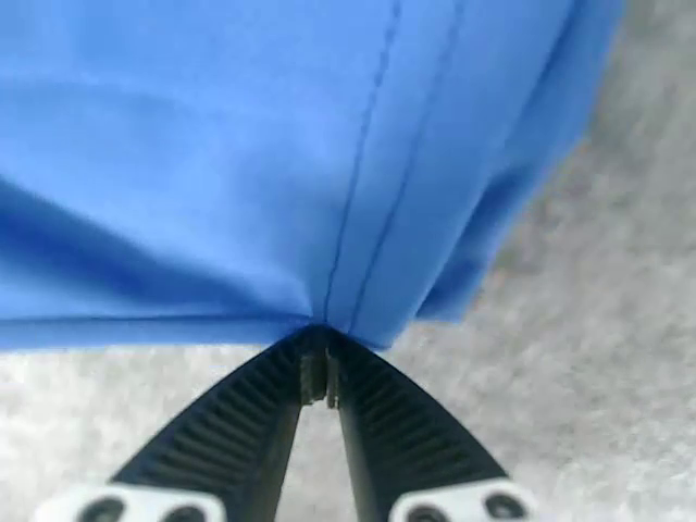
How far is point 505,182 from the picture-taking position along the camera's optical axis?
9.9 cm

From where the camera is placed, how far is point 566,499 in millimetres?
174

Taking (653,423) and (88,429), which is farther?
(88,429)

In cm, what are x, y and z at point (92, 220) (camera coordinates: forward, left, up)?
(11.9, 6.4, 1.0)

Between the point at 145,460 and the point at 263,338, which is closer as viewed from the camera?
the point at 145,460

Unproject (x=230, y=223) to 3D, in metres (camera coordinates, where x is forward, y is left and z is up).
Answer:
(0.117, 0.031, 0.009)

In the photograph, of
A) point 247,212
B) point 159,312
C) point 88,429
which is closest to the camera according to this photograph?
point 247,212

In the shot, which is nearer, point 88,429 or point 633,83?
point 633,83

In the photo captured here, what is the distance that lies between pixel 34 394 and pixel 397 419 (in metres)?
0.142

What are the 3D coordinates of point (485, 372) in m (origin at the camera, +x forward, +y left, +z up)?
(0.139, -0.036, -0.031)

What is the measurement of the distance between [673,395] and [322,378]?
97 mm

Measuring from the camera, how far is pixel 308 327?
13.2cm

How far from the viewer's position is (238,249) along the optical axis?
122 mm

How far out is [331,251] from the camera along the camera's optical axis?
11.9cm

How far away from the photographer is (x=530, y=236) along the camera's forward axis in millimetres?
110

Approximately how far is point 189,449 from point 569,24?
0.097m

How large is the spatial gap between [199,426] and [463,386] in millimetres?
80

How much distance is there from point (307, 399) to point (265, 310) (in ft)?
0.089

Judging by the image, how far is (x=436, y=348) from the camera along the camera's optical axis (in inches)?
5.32

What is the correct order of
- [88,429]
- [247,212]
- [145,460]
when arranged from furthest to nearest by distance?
[88,429], [247,212], [145,460]

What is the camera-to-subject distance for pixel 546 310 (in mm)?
122

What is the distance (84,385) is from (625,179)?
0.170 meters

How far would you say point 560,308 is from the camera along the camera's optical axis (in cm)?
12.1
